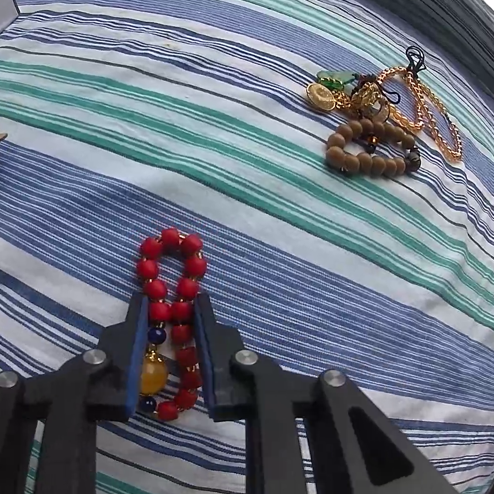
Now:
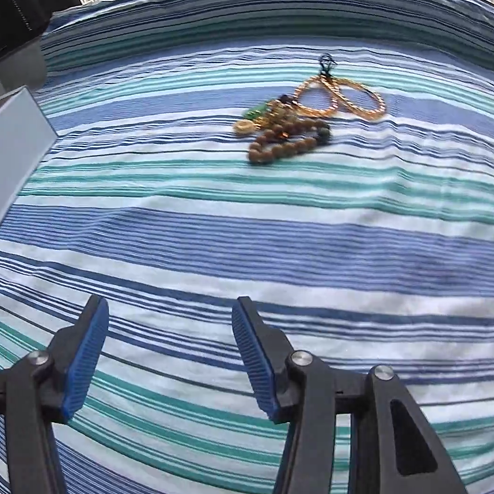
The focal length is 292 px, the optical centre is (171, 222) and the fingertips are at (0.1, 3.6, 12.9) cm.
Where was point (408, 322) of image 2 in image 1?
[417, 428]
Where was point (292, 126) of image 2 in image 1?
[382, 130]
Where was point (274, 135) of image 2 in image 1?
[360, 132]
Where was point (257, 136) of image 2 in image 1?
[339, 123]
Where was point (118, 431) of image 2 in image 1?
out of view
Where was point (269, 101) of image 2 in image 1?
[353, 74]
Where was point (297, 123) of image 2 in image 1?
[387, 128]
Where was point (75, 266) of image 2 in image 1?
[13, 275]
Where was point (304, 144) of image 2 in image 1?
[394, 166]
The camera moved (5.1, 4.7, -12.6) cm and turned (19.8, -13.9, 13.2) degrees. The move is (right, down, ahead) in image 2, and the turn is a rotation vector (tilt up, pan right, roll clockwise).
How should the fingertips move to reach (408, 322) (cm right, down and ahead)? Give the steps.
Same point in image 1: (417, 428)
Lens distortion: too large to triangulate
Depth by eye ≈ 14.3 cm
Right of the camera ≈ 16.4 cm
Down from the camera ≈ 7.0 cm
From the fingertips = (right, down, depth) − fingertips = (16.4, 7.0, 14.3) − (0.1, 3.6, 12.9) = (16.3, 3.4, 1.4) cm
Between the fingers? no
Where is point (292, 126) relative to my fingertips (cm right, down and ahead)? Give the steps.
Same point in image 1: (382, 130)
Lens distortion: too large to triangulate
Depth by eye ≈ 26.3 cm
Right of the camera ≈ 12.1 cm
Down from the camera ≈ -9.6 cm
From the fingertips = (right, down, depth) − fingertips = (12.1, -9.6, 26.3) − (0.1, 3.6, 12.9) = (12.0, -13.2, 13.4) cm
Between the fingers? no
